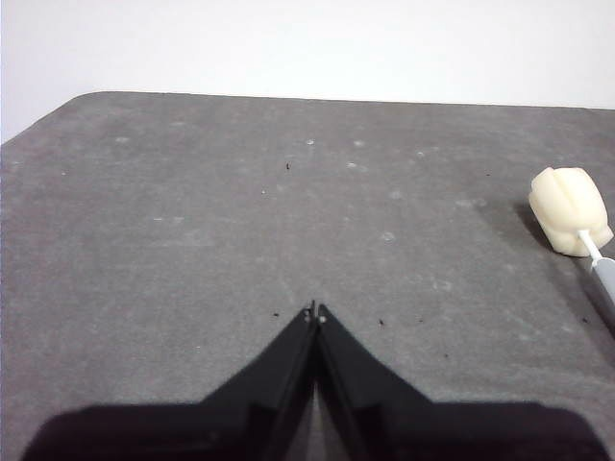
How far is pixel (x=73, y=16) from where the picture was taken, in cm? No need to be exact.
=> 66
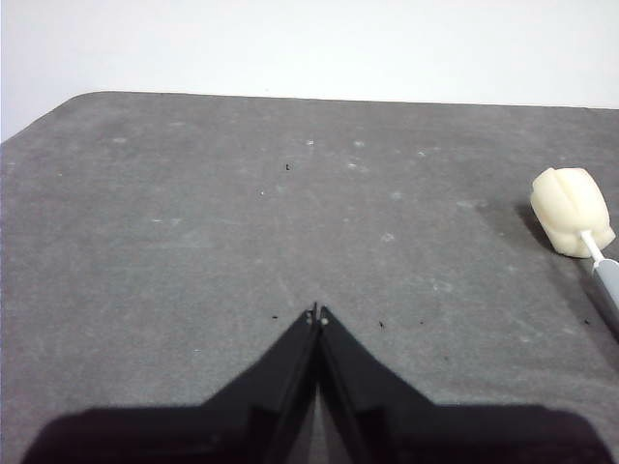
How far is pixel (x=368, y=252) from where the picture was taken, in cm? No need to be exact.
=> 37
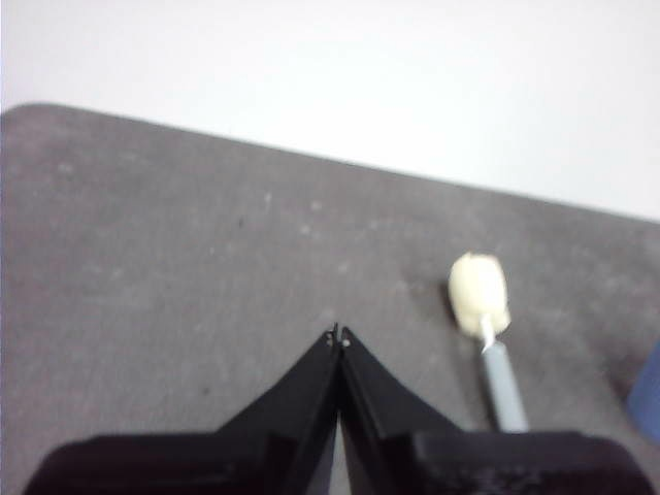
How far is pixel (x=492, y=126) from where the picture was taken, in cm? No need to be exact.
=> 79
